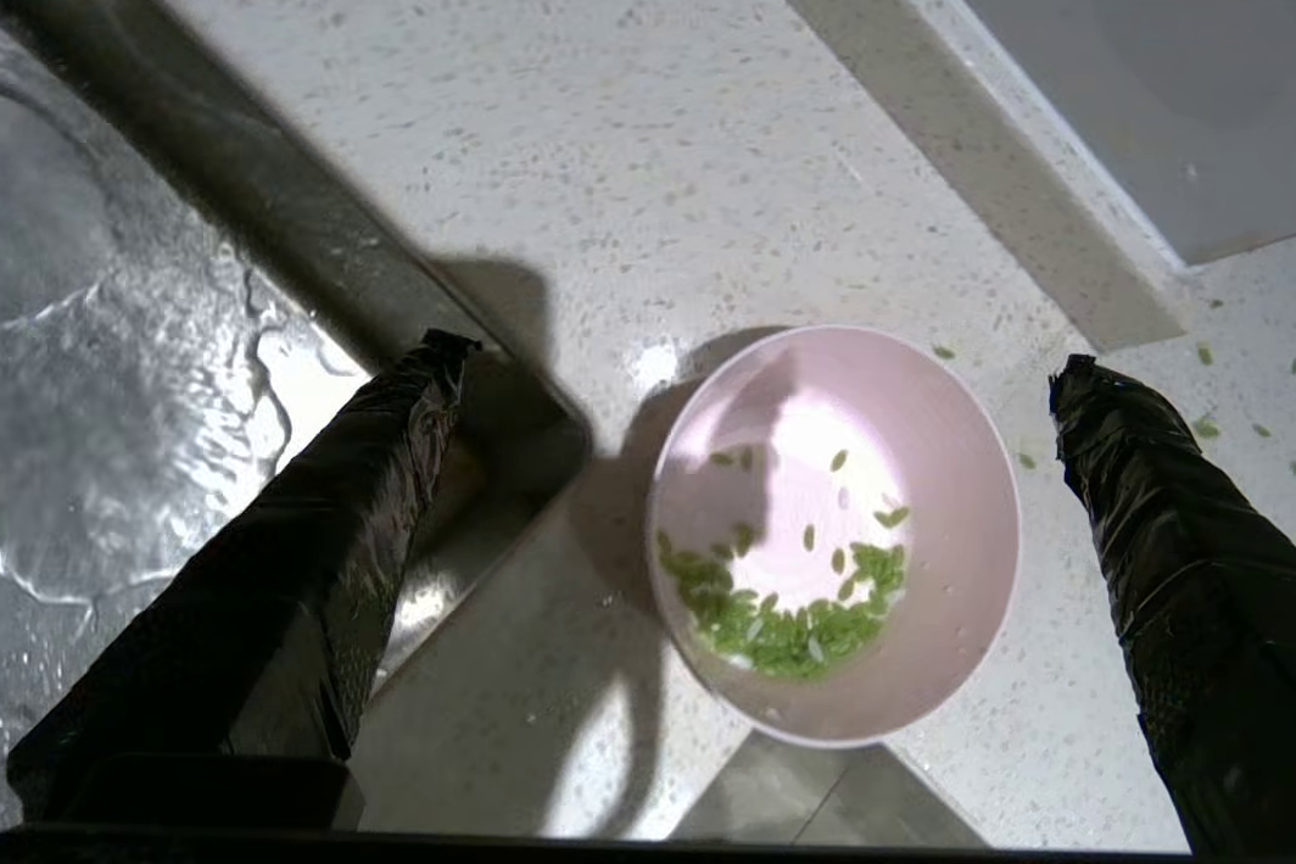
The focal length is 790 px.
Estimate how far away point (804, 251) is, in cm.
27.2
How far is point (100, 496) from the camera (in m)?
0.380
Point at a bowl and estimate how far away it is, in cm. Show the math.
Position in the image: (832, 534)
Edge pixels: (718, 697), (948, 369)
Apparent size = √((948 − 718)² + (697 − 369)²) = 401 px
True size ≈ 12.3 cm
Depth = focal length × true size ÷ apparent size = 790 × 12.3 ÷ 401 = 24.2 cm
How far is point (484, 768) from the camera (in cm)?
22.1
